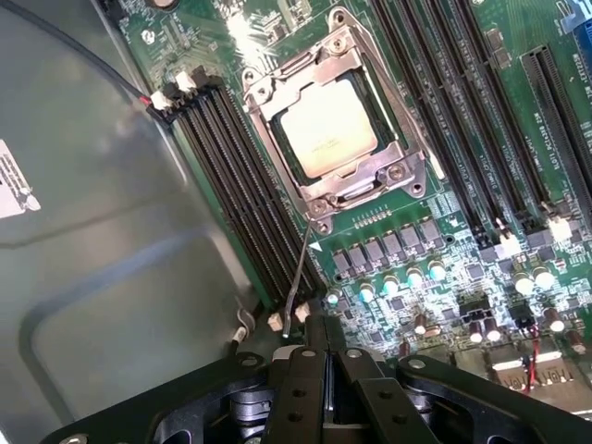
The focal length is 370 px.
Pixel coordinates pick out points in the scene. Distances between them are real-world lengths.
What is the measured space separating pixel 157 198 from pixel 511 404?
184 millimetres

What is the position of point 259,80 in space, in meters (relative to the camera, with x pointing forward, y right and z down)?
(0.200, -0.020, -0.080)

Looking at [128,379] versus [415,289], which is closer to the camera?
[128,379]

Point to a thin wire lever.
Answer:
(298, 277)

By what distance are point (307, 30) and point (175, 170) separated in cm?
11.1

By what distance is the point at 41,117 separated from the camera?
6.24 inches

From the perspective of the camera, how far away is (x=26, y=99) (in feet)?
0.510

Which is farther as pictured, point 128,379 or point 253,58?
point 253,58

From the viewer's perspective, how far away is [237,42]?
0.660 feet

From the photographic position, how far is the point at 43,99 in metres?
0.163

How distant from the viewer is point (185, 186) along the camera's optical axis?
0.227m

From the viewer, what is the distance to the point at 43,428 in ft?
0.396

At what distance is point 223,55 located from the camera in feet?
0.676

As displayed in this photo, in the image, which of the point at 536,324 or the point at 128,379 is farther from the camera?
the point at 536,324

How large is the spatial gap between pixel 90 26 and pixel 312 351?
0.718 feet

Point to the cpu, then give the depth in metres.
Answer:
[328,127], 0.190 metres

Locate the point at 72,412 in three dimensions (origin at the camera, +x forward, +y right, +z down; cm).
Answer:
(13.0, -8.1, 6.7)

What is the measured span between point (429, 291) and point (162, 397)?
16.3 centimetres

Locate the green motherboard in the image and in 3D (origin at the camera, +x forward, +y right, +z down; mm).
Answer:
(462, 250), at (194, 90, 13)

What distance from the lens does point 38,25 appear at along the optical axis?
17.5cm
